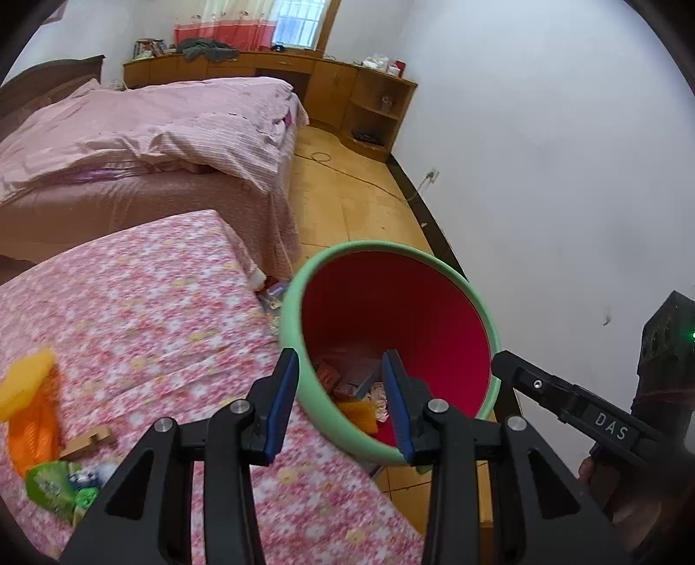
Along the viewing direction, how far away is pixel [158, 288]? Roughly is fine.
219 mm

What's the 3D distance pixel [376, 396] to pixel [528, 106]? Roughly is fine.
1209 mm

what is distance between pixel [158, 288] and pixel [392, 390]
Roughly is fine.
239 mm

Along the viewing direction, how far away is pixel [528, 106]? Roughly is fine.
714 mm

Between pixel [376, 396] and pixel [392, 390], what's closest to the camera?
pixel [392, 390]

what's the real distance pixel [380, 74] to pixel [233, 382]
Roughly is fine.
2438 mm

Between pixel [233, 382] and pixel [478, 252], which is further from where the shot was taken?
pixel [478, 252]

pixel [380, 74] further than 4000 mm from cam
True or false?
false

